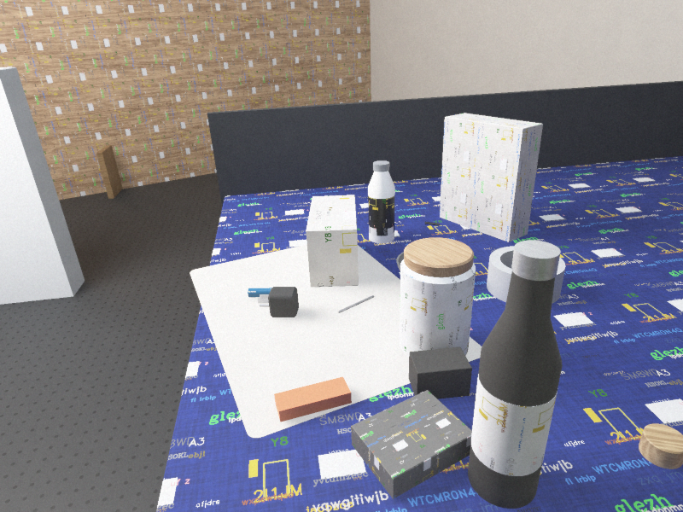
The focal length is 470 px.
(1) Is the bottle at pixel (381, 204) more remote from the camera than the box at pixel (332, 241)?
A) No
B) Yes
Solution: B)
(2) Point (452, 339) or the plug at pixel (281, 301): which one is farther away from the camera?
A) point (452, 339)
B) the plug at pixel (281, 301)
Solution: B)
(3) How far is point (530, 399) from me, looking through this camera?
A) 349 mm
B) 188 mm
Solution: A)
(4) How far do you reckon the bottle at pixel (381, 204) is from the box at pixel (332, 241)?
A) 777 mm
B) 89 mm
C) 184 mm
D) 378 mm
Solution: C)
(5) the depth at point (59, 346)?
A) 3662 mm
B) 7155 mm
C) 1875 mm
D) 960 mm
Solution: C)
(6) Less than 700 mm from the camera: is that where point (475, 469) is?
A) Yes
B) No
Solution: A)
